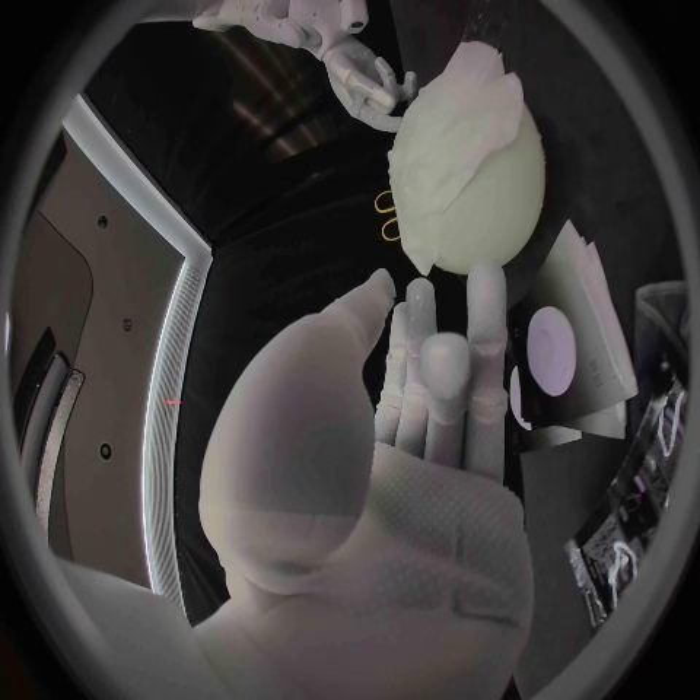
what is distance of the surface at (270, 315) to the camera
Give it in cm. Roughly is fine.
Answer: Close to 101 centimetres.
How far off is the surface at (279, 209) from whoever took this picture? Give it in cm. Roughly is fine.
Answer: It's about 119 centimetres away.
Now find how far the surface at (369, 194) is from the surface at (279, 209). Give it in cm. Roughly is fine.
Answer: Estimated: 63 centimetres.
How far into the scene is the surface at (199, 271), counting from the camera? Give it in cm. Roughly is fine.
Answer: Roughly 134 centimetres.
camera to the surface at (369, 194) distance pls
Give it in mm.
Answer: Roughly 1013 millimetres from the viewpoint.
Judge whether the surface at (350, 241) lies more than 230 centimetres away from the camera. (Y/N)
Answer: N
